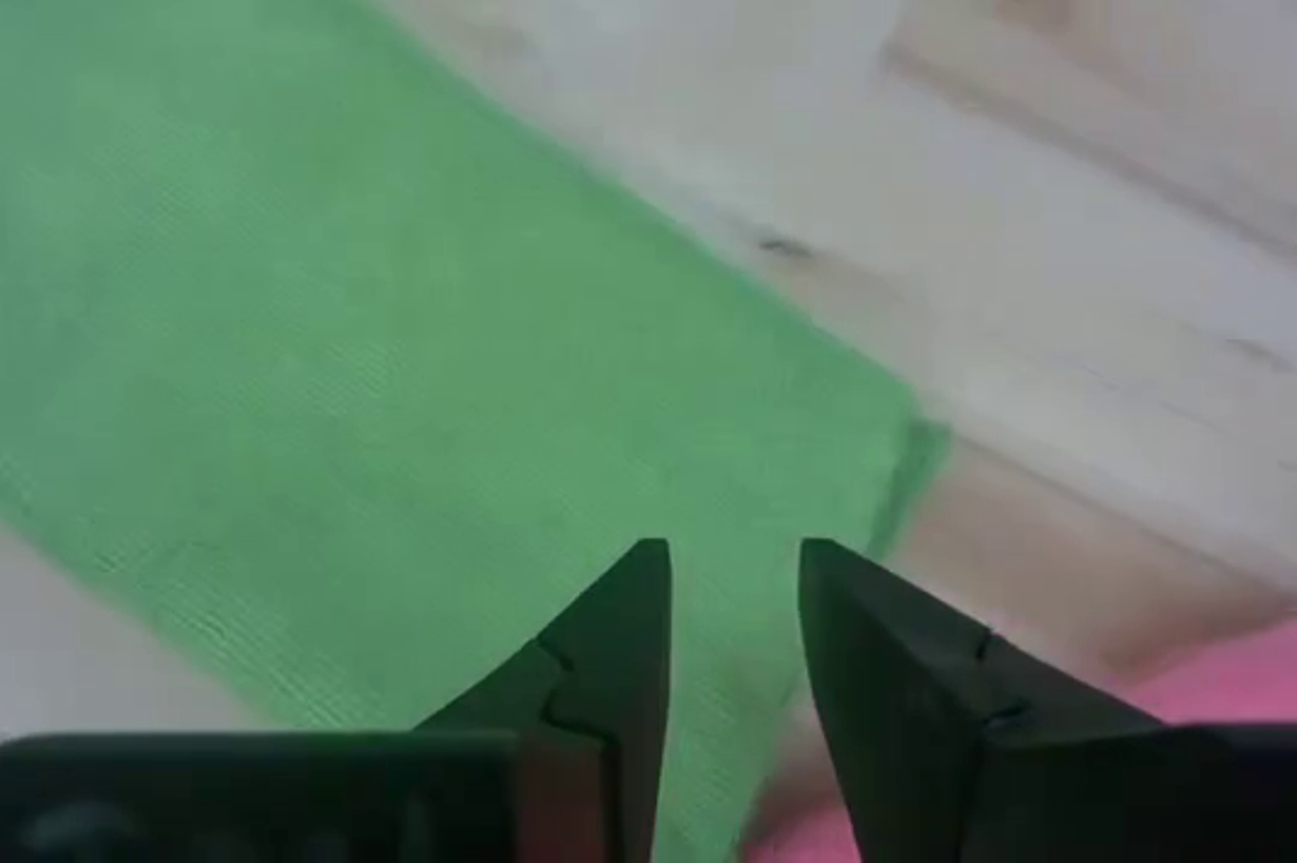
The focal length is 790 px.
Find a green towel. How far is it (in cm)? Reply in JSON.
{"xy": [313, 355], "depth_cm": 19.1}
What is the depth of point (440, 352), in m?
0.19
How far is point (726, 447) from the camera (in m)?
0.19
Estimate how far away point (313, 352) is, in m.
0.19
